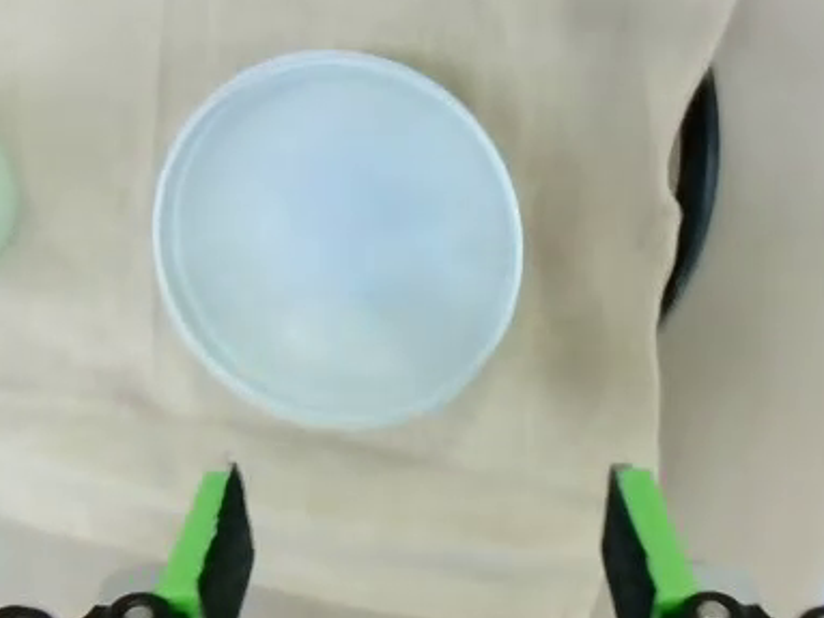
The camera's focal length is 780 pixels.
How much is the width of the white bowl at (341, 237)? In centimeters, please.
12.3 cm
i need the depth for the mats at (695, 209)
In centimeters, please.
23.3 cm
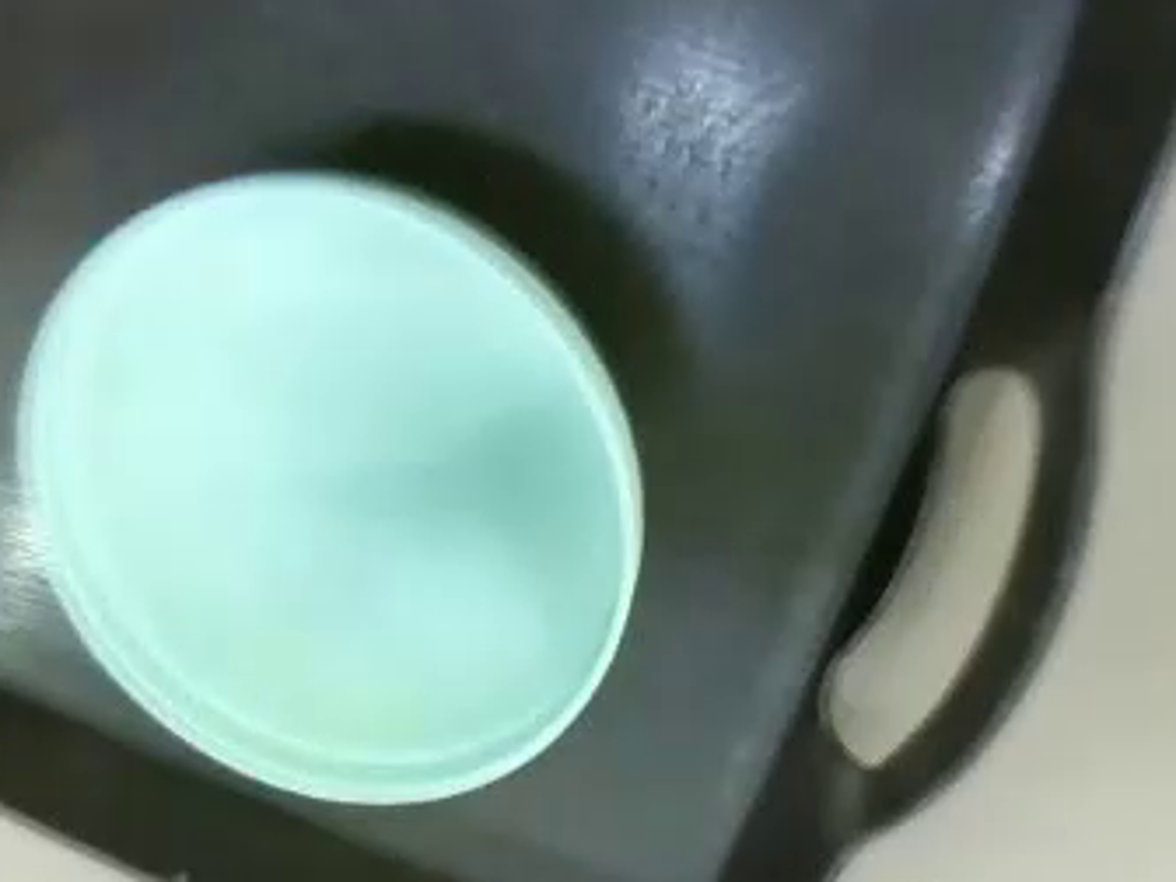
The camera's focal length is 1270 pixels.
How much is the width of the mint bowl at (337, 477)? In centimeters, please.
11.5 cm
i need the depth for the mint bowl at (337, 477)
In centimeters, please.
26.0 cm
